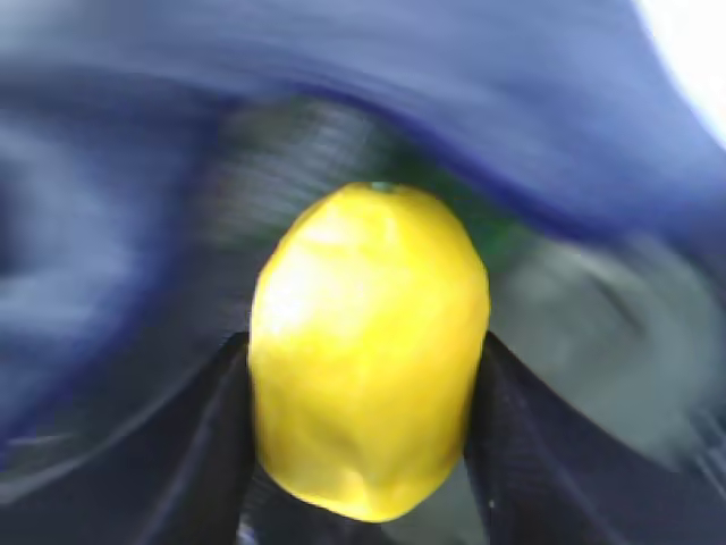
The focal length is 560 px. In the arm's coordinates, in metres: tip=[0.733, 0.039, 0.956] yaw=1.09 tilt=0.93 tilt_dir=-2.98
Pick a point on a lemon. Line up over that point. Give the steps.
Lemon: at (369, 320)
Spot straight below the gripper: (360, 369)
Gap right in the image ≈ 0.020 m
Gap up in the image ≈ 0.006 m
Image right, in the arm's axes = (cos(yaw), sin(yaw)) = (cos(1.09), sin(1.09)) = (0.462, 0.887)
Image up, in the arm's axes = (-sin(yaw), cos(yaw)) = (-0.887, 0.462)
Move = gap right × image right + gap up × image up = 0.020 × (0.462, 0.887) + 0.006 × (-0.887, 0.462) = (0.004, 0.021) m
Goal = tip + move = (0.733, 0.039) + (0.004, 0.021) = (0.737, 0.060) m
Distance to move = √(0.004² + 0.021²) = 0.021 m
Lined up to begin with (within 0.02 m)? 0.021 ≥ 0.02, so no
